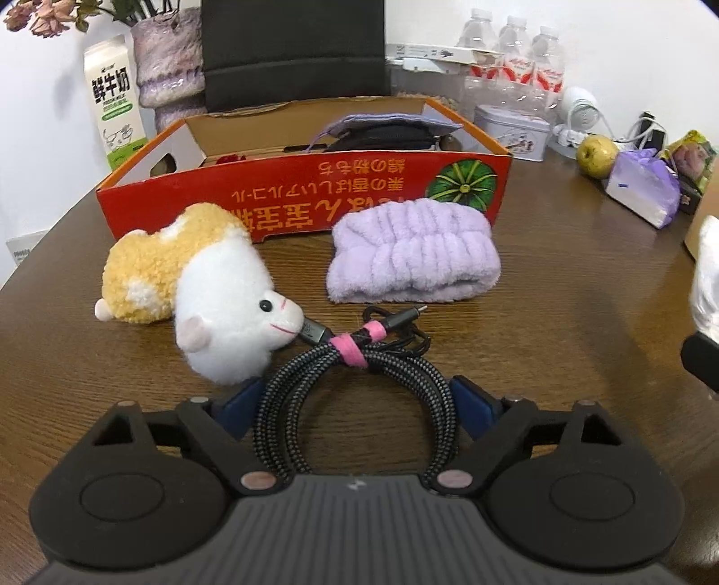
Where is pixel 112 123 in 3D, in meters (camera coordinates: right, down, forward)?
(-0.363, -0.261, 0.344)

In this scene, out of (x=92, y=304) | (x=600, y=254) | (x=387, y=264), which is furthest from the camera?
(x=600, y=254)

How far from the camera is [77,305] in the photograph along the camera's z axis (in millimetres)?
205

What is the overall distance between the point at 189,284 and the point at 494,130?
427 millimetres

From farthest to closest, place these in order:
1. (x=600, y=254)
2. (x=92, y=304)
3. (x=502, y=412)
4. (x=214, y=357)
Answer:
1. (x=600, y=254)
2. (x=92, y=304)
3. (x=214, y=357)
4. (x=502, y=412)

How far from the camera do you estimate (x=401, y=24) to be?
1.304ft

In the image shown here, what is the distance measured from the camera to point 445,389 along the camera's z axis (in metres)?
0.138

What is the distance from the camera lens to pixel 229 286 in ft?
0.490

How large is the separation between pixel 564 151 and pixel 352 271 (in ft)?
1.693

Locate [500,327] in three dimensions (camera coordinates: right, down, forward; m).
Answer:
(0.087, 0.017, 0.191)

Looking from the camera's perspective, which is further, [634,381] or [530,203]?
[530,203]

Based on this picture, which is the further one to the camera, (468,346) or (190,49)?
(190,49)

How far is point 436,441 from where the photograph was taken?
4.82 inches

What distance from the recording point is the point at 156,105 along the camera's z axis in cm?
36.6

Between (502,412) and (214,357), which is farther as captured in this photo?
(214,357)

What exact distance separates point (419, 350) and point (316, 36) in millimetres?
411

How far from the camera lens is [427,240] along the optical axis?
18.1 cm

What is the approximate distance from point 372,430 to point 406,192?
0.543 ft

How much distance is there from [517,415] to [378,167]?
0.601ft

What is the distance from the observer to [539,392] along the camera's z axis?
6.18 inches

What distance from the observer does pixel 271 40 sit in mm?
334

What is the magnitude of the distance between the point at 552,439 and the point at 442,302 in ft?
0.427

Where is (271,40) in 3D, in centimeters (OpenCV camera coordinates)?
(-11.3, -34.1, 33.5)
